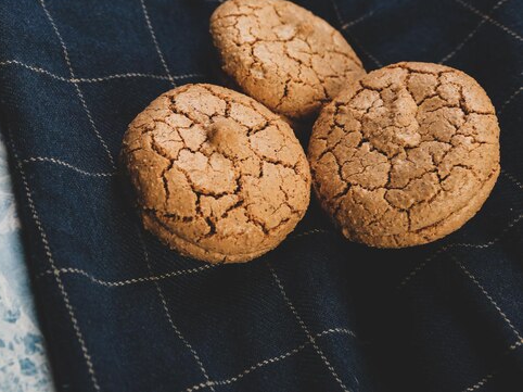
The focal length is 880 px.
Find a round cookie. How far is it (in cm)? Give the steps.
Location: (406, 155)
Opposite edges: (328, 212), (486, 95)
Size in the image = sqrt((486 - 328)^2 + (212 - 95)^2) = 197 px
True size: about 6.0 cm
Distance = focal length * true size / size in the image = 880 * 6.0 / 197 = 26.8 cm
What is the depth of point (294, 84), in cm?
29.0
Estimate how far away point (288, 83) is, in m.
0.289
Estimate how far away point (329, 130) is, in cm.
28.0
